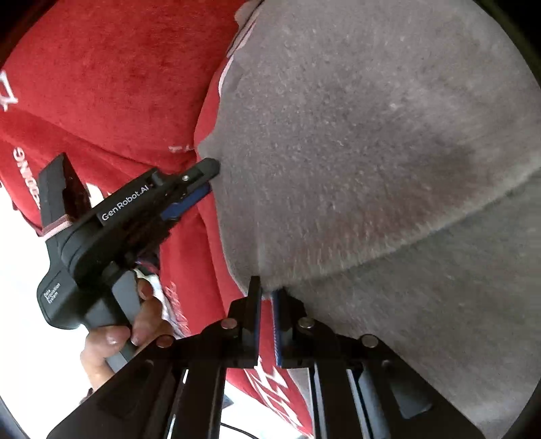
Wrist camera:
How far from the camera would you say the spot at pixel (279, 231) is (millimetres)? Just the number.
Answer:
127
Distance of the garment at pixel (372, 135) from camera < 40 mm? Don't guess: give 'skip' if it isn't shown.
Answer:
no
